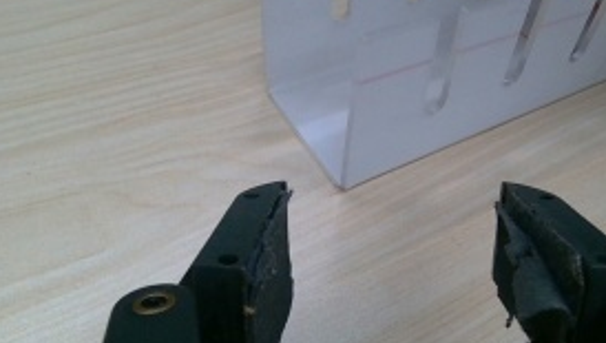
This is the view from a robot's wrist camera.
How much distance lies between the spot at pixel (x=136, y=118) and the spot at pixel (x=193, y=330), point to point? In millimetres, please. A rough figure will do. 157 mm
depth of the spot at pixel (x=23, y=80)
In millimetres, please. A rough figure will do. 219 mm
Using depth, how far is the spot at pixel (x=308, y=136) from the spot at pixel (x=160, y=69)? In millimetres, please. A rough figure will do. 78 mm
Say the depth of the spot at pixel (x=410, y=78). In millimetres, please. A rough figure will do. 154 mm
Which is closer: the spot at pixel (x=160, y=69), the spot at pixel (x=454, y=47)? the spot at pixel (x=454, y=47)
